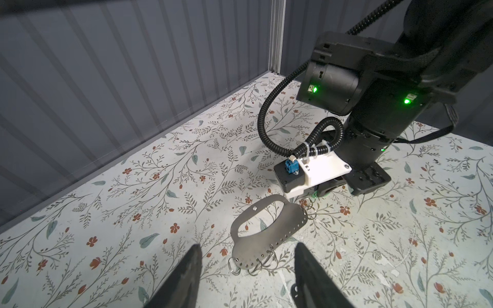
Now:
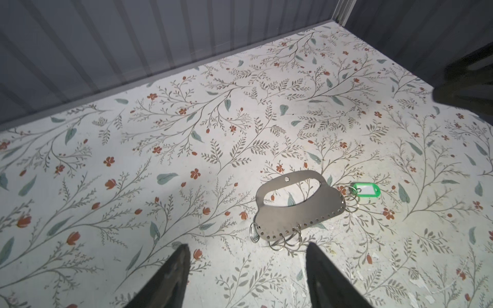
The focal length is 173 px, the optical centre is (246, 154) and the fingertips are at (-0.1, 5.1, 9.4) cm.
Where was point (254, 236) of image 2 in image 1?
[234, 269]
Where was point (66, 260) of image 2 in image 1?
out of view
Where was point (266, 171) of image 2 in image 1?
[237, 206]
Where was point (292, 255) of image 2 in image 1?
[272, 274]
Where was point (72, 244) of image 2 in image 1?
out of view
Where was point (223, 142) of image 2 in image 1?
[196, 192]
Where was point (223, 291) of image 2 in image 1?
out of view
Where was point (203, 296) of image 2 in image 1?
out of view
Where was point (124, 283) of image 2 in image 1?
out of view
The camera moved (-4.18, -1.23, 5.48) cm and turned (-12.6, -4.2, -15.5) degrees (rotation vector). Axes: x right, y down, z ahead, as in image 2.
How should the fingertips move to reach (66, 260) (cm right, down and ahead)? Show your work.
Match in image 1: out of view, so can't triangulate
Depth ≈ 21.7 cm
Right of the camera ≈ -22.7 cm
Down from the camera ≈ 12.5 cm
Offset = (right, down, depth) − fingertips = (-22.7, 12.5, 21.7) − (-0.1, 5.1, 9.4) = (-22.6, 7.4, 12.3) cm
Between the fingers? no
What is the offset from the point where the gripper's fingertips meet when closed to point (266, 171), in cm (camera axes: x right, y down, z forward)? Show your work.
Match in image 1: (237, 206)
Lens distortion: small
Without the rotation = (237, 206) rotated by (12.6, 4.2, 15.5) degrees = (242, 164)
Disparity in x = 242 − 266 = -24 px
Pixels from centre = 242 − 246 = -4 px
Depth = (focal length × move right − pixels from centre × move ahead) / disparity = (173 × (-4.18) − (-4) × 5.48) / (-24) = (-723.14 − (-21.92)) / (-24) = -701.22 / (-24) = 29.2 cm
Right of the camera ≈ 3.3 cm
Down from the camera ≈ 2.7 cm
Offset = (right, down, depth) − fingertips = (3.3, 2.7, 29.2) − (-0.1, 5.1, 9.4) = (3.4, -2.4, 19.8) cm
Between the fingers? no
